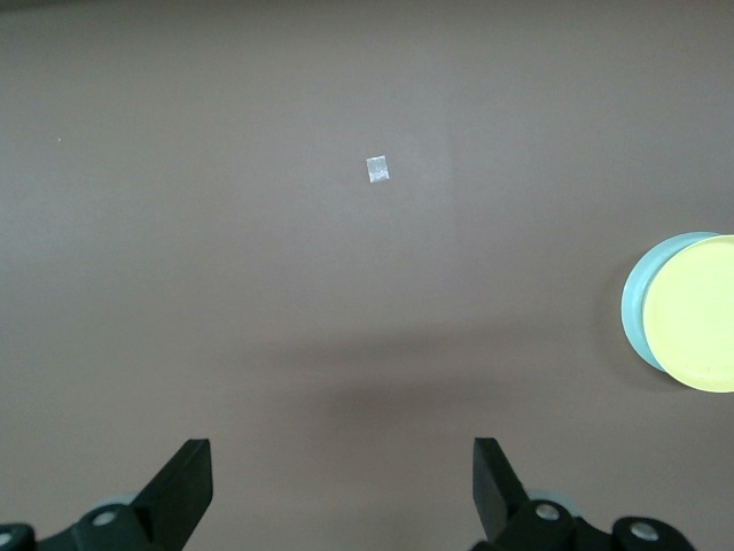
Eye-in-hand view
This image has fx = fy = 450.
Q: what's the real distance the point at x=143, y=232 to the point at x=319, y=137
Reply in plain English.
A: Looks like 26.4 cm.
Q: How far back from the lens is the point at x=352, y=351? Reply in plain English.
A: It's roughly 58.4 cm from the lens.
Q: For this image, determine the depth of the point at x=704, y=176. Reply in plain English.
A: Depth: 52.8 cm.
